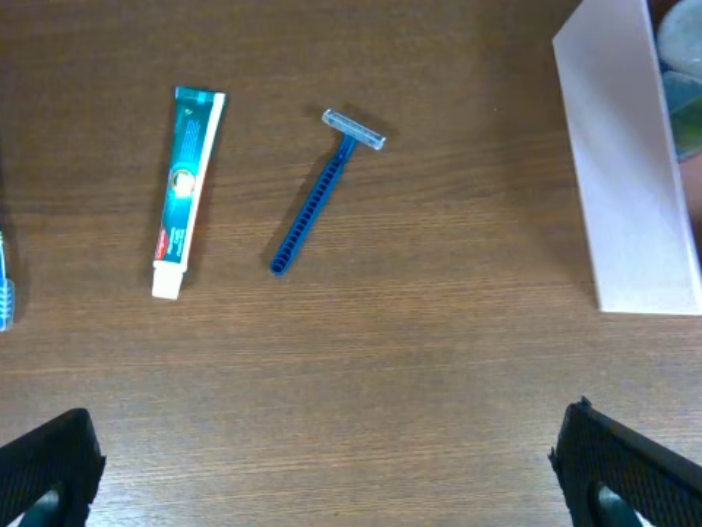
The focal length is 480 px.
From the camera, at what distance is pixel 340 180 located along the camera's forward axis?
1.068 ft

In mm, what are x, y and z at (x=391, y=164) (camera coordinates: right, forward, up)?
(27, 327, 67)

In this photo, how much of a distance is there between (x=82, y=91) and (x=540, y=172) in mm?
327

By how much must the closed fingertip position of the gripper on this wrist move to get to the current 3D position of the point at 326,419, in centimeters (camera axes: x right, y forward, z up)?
(-1.1, 21.6, -6.8)

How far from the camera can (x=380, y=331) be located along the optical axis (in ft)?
1.037

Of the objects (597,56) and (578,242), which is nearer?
(597,56)

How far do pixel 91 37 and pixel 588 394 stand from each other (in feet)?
1.396

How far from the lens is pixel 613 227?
0.283 metres

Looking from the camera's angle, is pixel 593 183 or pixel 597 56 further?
pixel 593 183

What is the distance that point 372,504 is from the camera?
0.306m

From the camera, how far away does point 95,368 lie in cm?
31.4

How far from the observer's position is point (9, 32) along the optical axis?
337 mm

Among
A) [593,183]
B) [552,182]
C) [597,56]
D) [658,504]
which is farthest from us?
[552,182]

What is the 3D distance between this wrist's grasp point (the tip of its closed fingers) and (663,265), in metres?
0.216

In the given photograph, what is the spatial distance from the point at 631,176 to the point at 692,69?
5.5 cm

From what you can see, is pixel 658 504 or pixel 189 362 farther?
pixel 189 362

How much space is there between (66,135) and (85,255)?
88mm

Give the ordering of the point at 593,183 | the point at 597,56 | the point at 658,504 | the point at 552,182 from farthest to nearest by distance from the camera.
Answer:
the point at 552,182 → the point at 593,183 → the point at 597,56 → the point at 658,504

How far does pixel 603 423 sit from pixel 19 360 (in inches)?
14.12

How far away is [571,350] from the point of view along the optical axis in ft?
1.033

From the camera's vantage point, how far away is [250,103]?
33.1 centimetres

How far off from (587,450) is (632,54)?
0.750ft

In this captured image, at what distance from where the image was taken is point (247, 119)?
1.083ft

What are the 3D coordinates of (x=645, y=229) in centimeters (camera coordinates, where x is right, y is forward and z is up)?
(15.0, 24.8, 1.8)

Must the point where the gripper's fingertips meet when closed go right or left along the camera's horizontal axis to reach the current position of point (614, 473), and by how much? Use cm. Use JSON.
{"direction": "right", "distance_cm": 4.8}

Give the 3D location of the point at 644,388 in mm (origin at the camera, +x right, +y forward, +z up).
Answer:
(189, 313, -81)

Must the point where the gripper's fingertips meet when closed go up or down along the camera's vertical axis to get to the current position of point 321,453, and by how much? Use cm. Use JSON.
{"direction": "down", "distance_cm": 9.0}
